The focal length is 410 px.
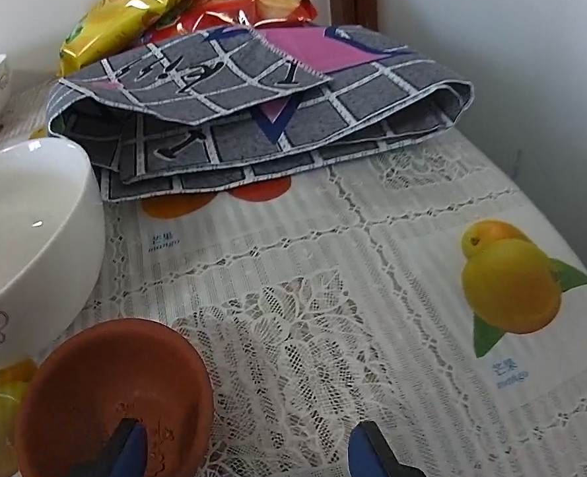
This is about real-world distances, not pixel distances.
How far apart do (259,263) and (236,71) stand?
166mm

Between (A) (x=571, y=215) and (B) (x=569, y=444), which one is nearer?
(B) (x=569, y=444)

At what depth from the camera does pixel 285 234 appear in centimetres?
19.8

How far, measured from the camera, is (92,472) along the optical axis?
72 mm

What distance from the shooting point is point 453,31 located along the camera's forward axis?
393 mm

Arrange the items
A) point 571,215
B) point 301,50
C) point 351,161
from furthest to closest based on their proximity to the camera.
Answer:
point 571,215 → point 301,50 → point 351,161

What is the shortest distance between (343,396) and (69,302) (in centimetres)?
11.2

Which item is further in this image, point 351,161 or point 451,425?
point 351,161

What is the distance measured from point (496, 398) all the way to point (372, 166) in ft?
0.470

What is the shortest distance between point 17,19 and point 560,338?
24.99 inches

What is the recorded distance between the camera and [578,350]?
146 millimetres

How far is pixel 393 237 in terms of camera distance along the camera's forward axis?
195mm

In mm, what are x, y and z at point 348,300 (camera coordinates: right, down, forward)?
(23, 26, 170)

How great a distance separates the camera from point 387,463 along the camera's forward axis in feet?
0.277

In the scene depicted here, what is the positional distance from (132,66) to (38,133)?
0.104 m

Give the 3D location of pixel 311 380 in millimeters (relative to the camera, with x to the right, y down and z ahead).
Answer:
(7, 52, 145)

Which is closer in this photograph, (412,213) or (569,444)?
(569,444)

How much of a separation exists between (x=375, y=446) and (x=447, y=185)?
0.554 ft

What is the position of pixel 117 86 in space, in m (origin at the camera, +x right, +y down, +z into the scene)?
(-0.125, -0.119, 0.269)

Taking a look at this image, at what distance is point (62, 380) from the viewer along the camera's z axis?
0.121 meters

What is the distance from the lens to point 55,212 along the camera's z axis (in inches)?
6.78

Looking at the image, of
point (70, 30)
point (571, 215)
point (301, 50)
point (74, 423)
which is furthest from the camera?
point (70, 30)

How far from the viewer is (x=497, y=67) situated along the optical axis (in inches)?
13.90
